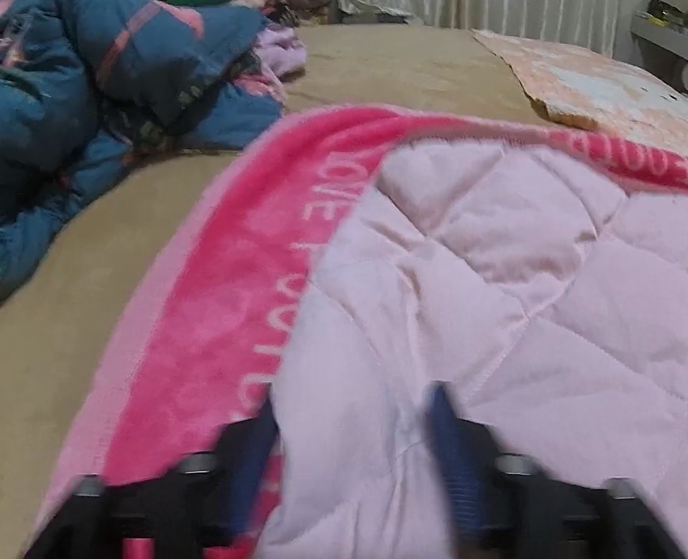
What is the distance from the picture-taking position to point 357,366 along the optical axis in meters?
0.12

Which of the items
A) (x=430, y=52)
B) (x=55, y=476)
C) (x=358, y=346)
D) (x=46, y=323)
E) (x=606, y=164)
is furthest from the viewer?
(x=430, y=52)

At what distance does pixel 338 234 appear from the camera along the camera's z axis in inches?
7.10

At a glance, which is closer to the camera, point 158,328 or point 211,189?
point 158,328

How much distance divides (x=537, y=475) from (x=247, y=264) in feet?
0.86

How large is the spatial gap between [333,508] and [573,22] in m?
2.81

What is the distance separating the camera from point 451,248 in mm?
166

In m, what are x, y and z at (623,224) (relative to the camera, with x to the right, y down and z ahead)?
(0.143, -0.031, 0.153)

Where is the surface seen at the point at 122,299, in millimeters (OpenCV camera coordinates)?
(-201, 15, 298)

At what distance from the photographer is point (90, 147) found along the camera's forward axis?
0.42 m

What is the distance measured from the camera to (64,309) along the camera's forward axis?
0.978 feet

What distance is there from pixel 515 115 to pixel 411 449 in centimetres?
56.0

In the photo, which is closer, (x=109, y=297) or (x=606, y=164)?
(x=109, y=297)

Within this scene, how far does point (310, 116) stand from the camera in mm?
423

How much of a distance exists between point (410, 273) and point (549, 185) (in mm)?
94

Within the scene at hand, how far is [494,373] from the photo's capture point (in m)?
0.12

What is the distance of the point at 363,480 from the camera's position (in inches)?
3.77

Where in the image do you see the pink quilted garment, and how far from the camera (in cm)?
(567, 305), 13.0 cm
